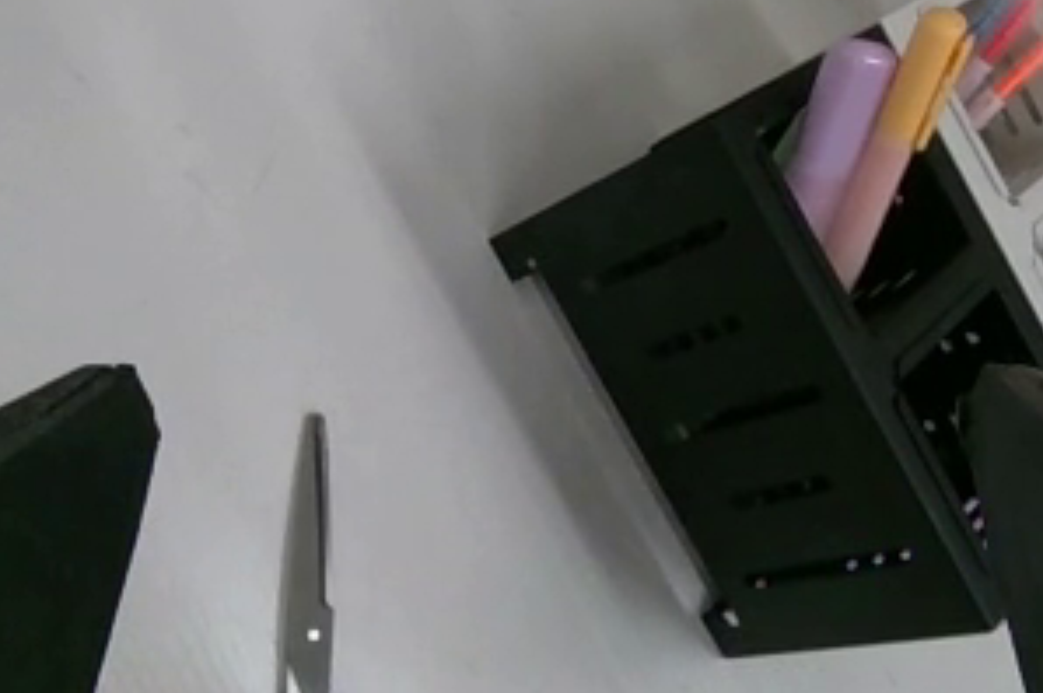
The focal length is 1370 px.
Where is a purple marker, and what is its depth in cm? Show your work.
Pixel: (855, 75)
Opposite edges: (800, 204), (869, 43)
Apparent size = sqrt((869 - 800)^2 + (204 - 43)^2) = 175 px
Physical size ≈ 5.7 cm
Distance from the camera = focal length * physical size / apparent size = 1370 * 5.7 / 175 = 44.6 cm
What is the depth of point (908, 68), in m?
0.43
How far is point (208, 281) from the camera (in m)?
0.45
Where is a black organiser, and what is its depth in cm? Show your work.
Pixel: (785, 400)
Opposite edges: (680, 130), (962, 630)
Apparent size = sqrt((962 - 680)^2 + (630 - 130)^2) = 574 px
Physical size ≈ 18.7 cm
Distance from the camera = focal length * physical size / apparent size = 1370 * 18.7 / 574 = 44.6 cm
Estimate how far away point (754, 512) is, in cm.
48.6
